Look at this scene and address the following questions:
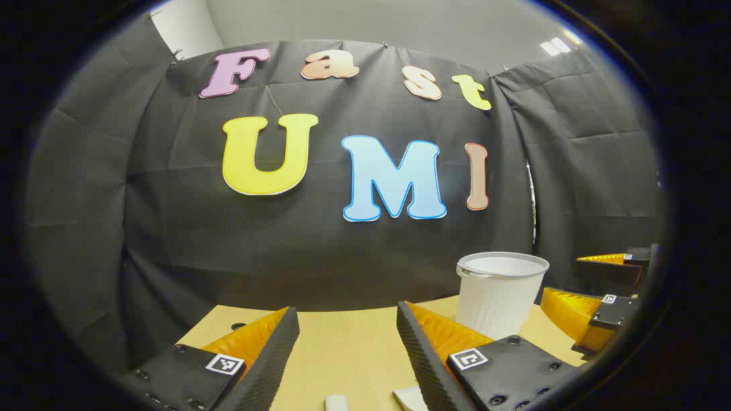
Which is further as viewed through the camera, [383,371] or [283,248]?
[283,248]

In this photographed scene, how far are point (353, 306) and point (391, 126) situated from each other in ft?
2.322

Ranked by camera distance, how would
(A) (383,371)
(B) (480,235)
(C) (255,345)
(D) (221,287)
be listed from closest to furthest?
1. (C) (255,345)
2. (A) (383,371)
3. (D) (221,287)
4. (B) (480,235)

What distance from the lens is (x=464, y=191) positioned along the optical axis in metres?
0.747

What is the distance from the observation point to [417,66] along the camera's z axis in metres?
0.766

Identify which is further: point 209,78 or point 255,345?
point 209,78

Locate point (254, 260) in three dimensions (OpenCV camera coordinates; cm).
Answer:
(-34.2, 19.5, 57.7)

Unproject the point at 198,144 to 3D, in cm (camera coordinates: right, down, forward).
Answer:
(-57.4, -25.4, 55.2)

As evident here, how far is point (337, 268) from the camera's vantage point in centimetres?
63.5

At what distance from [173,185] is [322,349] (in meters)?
0.769

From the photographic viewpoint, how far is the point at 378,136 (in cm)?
68.5

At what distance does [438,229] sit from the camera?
2.359ft

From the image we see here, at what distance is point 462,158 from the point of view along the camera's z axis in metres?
0.755

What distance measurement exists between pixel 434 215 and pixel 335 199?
0.337m

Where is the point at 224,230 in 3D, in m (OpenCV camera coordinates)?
(-0.438, 0.088, 0.561)

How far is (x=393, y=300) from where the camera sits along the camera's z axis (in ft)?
2.234

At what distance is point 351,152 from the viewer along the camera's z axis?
0.663 m

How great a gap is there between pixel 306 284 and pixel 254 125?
2.022 ft

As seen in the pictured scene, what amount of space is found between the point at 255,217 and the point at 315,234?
0.196m

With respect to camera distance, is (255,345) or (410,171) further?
(410,171)

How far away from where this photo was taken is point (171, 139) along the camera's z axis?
0.527 metres

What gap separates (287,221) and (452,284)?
0.658 m

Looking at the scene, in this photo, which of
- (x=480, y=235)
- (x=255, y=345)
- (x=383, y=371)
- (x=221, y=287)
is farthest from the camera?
(x=480, y=235)
